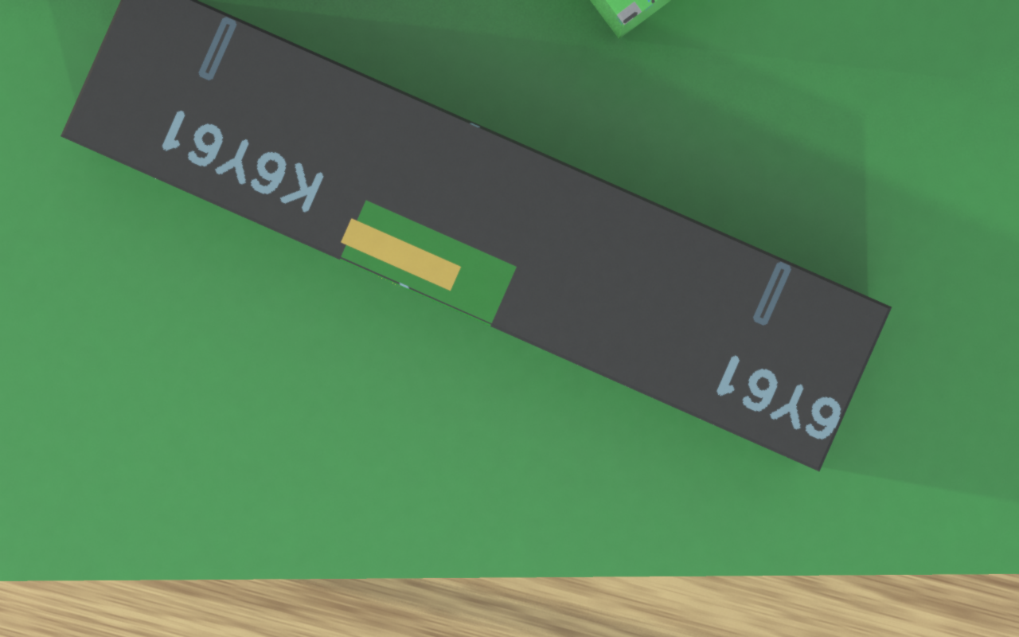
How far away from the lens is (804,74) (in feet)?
2.119

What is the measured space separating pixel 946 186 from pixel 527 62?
0.114 meters

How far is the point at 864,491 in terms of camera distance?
645mm

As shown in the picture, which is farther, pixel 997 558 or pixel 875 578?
pixel 875 578

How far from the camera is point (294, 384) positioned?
645 millimetres

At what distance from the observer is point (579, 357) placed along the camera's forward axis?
605 mm

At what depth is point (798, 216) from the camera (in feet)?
2.118

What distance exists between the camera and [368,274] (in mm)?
646

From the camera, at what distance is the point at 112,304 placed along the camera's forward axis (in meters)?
0.645

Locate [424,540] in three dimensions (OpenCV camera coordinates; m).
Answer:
(-0.022, 0.058, 0.645)

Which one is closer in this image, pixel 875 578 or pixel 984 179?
pixel 984 179

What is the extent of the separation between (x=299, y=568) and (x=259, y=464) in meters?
0.029

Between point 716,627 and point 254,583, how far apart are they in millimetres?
167

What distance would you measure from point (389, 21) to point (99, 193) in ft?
0.288

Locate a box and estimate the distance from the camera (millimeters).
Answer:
(478, 223), 605 millimeters

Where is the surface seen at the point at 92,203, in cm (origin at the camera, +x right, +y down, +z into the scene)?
(-10.9, -3.0, 64.6)

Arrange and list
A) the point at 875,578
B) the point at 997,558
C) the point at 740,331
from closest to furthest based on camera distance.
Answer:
the point at 740,331, the point at 997,558, the point at 875,578

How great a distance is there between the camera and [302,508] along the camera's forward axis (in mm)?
645
